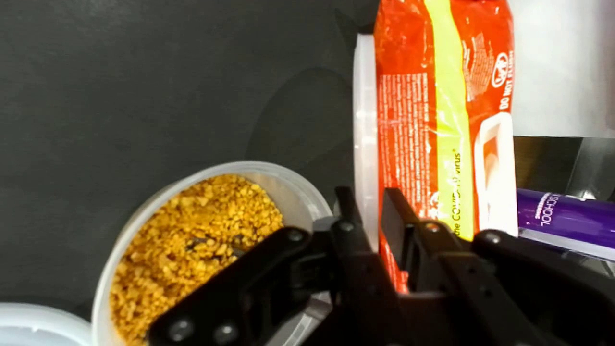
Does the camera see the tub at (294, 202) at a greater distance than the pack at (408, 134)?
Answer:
Nope.
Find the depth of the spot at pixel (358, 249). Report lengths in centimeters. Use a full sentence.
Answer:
From where the picture was taken, the spot at pixel (358, 249) is about 10.9 cm away.
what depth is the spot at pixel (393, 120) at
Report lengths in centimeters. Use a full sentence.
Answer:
Along the camera's viewing axis, the spot at pixel (393, 120) is 23.0 cm out.
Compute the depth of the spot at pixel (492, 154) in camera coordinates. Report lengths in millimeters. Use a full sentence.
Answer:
The spot at pixel (492, 154) is at a depth of 244 mm.
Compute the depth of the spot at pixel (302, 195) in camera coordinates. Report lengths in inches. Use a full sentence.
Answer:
The spot at pixel (302, 195) has a depth from the camera of 7.1 in.
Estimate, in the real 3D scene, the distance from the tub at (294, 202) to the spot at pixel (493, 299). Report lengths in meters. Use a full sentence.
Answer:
The spot at pixel (493, 299) lies at a distance from the tub at (294, 202) of about 0.118 m.
